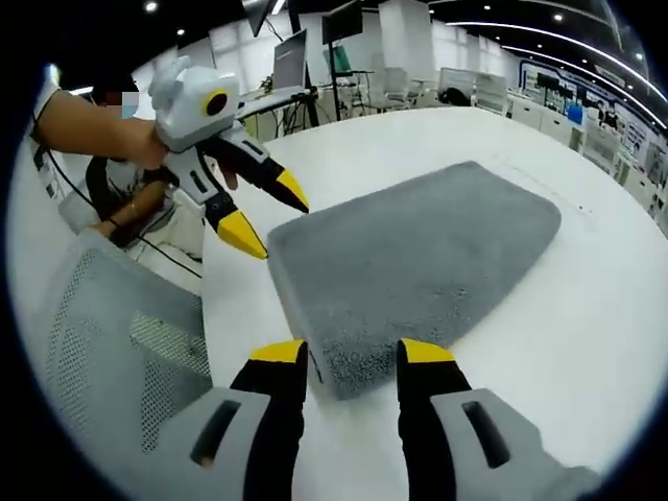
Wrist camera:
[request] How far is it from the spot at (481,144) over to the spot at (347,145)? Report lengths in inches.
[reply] 13 in
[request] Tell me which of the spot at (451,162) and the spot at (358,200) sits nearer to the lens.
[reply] the spot at (358,200)
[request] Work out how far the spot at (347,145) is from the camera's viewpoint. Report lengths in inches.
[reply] 18 in
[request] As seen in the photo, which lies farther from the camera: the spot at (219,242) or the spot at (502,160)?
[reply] the spot at (502,160)
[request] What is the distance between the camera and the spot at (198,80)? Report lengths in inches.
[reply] 4 in
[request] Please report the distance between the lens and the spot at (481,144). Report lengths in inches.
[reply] 17 in
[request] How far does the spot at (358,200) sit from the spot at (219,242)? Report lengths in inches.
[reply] 8 in
